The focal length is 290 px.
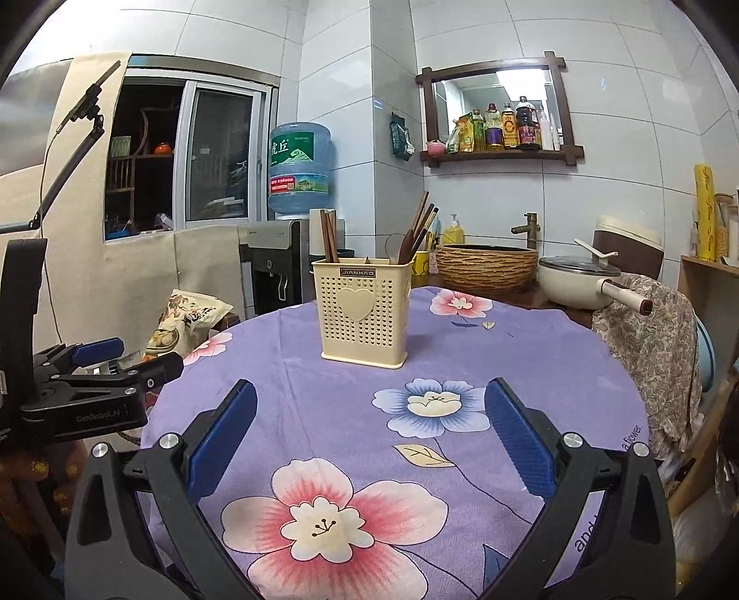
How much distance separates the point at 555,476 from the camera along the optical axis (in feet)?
0.18

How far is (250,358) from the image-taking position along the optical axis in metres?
0.44

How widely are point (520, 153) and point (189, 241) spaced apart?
1387mm

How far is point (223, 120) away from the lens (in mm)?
1009

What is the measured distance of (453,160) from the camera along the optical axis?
1186 millimetres

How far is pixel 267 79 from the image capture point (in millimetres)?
1042

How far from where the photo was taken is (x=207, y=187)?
104.9 centimetres

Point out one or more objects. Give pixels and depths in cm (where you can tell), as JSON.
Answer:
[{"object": "cloth-draped chair", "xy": [647, 333]}, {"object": "woven basin", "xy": [485, 268], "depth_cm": 81.6}, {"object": "lidded pan", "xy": [582, 277], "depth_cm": 59.3}]

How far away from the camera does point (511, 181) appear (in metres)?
1.06

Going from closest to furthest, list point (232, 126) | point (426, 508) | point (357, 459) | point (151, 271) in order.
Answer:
point (426, 508) < point (357, 459) < point (151, 271) < point (232, 126)

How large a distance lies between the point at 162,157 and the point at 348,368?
120.7 cm

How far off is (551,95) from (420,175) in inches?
31.11

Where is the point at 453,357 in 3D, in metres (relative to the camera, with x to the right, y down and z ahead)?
(0.135, 0.095, 0.437)

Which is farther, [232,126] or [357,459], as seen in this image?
[232,126]

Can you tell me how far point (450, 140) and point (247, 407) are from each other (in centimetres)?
131.5

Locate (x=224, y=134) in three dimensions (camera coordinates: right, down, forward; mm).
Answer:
(-679, -764, 1045)

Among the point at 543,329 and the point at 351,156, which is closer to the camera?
the point at 543,329

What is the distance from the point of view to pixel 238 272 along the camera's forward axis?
1156mm
